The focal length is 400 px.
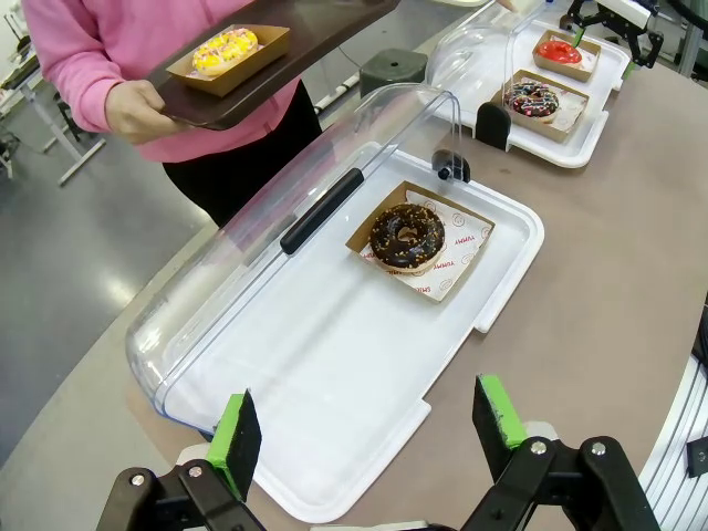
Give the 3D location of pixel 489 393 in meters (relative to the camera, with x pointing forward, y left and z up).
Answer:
(0.124, -0.045, -0.041)

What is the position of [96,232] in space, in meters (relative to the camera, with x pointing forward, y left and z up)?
(2.014, 1.511, 0.226)

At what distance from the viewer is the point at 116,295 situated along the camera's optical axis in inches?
68.56

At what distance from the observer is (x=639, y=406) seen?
35.8 cm

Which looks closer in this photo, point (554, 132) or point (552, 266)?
point (552, 266)

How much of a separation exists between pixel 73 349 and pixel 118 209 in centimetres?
87.5

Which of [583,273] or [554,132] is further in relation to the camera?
[554,132]

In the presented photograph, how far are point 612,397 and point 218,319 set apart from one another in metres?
0.418

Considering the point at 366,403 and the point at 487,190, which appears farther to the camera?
the point at 487,190

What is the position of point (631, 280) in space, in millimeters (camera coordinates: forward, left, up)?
(433, -359, -12)

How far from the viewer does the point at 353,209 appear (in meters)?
0.559

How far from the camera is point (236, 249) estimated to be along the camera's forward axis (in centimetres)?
32.4

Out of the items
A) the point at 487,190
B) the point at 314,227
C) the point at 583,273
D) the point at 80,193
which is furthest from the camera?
the point at 80,193

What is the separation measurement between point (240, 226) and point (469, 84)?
43.7 centimetres

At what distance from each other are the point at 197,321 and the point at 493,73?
1.685 feet

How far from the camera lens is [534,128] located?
1.832ft

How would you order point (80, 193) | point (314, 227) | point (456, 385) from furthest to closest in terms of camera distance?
point (80, 193)
point (456, 385)
point (314, 227)

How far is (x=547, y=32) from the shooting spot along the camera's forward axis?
2.267ft

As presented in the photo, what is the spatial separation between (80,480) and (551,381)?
6.021 ft

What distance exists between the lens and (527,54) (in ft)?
2.255

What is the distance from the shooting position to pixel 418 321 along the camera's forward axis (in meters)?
0.460

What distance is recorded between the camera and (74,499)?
123.3 cm

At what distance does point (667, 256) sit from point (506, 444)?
20.55 inches
